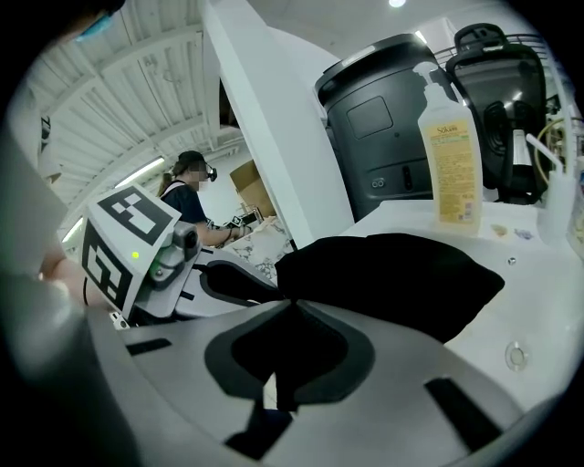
which nearer the spot at (x=316, y=159) or the spot at (x=254, y=173) - The spot at (x=316, y=159)
which nearer the spot at (x=227, y=194) or the spot at (x=251, y=276) - The spot at (x=251, y=276)
which nearer the spot at (x=284, y=206) or the spot at (x=278, y=176) - The spot at (x=278, y=176)
the spot at (x=343, y=118) depth (from camera) - 45.7 centimeters
straight-line distance the spot at (x=316, y=159) to the spot at (x=251, y=276) - 48.4 centimeters
the spot at (x=343, y=118) to the spot at (x=227, y=194) dist - 358.6 centimeters
true distance the spot at (x=278, y=176) to the spot at (x=284, y=206) - 14.2 centimeters
